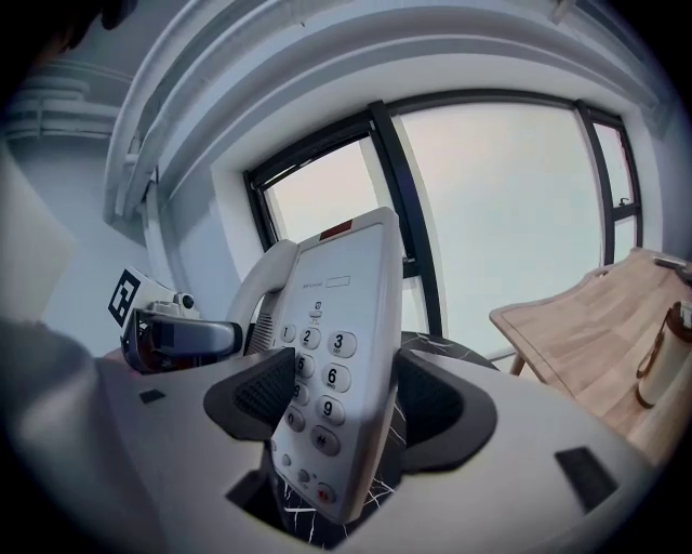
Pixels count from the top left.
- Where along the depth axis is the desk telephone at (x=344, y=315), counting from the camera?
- Maybe 0.094 m.
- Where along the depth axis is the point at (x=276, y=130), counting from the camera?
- Maybe 0.637 m.
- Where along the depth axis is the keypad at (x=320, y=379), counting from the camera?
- Maybe 0.085 m.
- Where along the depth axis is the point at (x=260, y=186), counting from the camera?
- Maybe 0.930 m.
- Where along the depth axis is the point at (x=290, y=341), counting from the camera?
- Maybe 0.105 m.
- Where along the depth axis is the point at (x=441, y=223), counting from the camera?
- Maybe 0.782 m.
